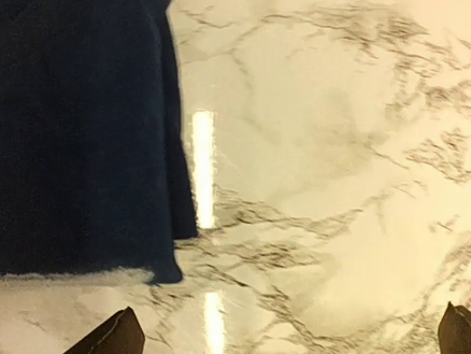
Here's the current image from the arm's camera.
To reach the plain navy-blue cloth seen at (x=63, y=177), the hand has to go left.
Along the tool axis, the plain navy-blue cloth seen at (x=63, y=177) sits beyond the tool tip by 4 centimeters.
